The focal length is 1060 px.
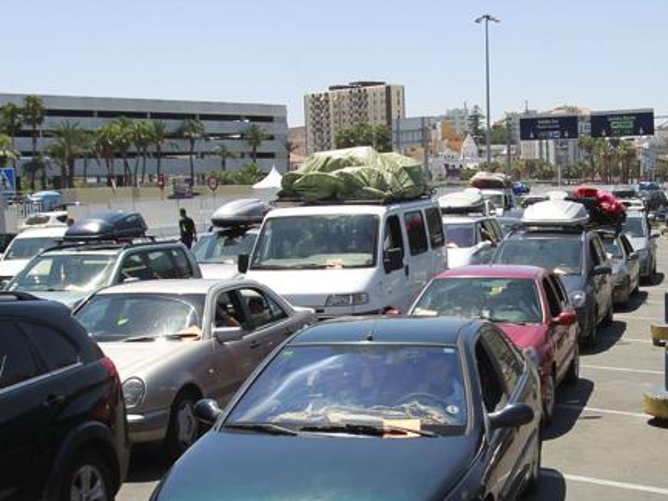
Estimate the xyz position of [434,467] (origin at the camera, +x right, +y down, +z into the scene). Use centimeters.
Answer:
(53, 115, 559)

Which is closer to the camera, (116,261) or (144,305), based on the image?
(144,305)

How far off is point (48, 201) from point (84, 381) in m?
49.8

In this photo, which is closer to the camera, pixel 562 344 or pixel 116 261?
pixel 562 344

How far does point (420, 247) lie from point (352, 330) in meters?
8.47

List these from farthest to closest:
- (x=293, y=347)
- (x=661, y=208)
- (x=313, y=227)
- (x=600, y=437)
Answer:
1. (x=661, y=208)
2. (x=313, y=227)
3. (x=600, y=437)
4. (x=293, y=347)

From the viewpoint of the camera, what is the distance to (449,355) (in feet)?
22.0

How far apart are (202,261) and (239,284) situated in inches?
308

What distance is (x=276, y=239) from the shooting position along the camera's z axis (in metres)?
14.9

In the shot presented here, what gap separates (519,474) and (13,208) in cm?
4735

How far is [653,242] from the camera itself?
25556mm

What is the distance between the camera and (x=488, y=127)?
62.3 meters

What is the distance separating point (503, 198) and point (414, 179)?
18710 millimetres

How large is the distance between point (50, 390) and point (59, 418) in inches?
7.0

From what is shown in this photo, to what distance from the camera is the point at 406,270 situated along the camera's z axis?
48.0 ft

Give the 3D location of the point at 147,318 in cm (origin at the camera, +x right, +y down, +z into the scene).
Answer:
(-169, 65, 1056)

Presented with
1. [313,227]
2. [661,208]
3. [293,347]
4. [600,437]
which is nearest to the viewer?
[293,347]

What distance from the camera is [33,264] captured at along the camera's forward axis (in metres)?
15.5

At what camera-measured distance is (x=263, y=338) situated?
10.8 meters

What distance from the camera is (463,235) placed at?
22.1 meters

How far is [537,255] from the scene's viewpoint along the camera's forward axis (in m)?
15.1

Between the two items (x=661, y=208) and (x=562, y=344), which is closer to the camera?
(x=562, y=344)

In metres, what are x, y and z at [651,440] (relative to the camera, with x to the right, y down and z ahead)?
(2.89, 1.74, 9.36)
